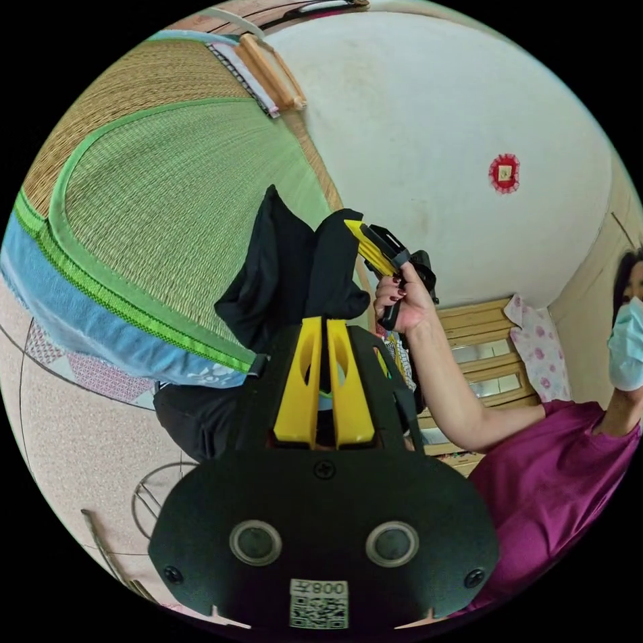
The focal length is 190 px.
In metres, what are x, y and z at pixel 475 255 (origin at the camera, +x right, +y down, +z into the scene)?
(1.269, -0.555, 1.207)

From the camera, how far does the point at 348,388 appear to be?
7.7cm

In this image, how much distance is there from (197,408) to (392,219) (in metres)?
1.33

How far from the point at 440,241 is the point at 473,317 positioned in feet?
3.56

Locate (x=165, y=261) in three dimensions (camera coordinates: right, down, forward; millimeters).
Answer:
(-145, -57, 137)

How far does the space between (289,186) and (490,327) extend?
223.0cm

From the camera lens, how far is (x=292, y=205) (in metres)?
0.43

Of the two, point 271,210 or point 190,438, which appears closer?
point 190,438

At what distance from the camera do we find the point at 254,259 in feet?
0.80

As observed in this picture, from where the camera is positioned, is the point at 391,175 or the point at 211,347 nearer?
the point at 211,347

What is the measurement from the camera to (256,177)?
299 mm

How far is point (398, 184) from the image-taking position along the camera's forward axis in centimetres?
86.7

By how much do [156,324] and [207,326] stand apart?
0.06 meters

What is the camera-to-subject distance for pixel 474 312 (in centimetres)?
169.8

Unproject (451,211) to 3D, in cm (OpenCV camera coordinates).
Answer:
(84.3, -72.2, 94.1)

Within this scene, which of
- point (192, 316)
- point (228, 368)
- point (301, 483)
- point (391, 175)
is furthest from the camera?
point (391, 175)

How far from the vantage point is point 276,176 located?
371 millimetres

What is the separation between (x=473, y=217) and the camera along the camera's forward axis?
3.050ft

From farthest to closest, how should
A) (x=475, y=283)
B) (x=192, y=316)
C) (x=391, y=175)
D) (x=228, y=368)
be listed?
(x=475, y=283)
(x=391, y=175)
(x=228, y=368)
(x=192, y=316)

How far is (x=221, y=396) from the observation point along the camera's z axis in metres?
0.26

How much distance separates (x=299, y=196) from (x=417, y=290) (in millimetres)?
433

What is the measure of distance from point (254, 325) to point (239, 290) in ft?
0.15

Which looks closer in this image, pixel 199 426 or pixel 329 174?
pixel 199 426
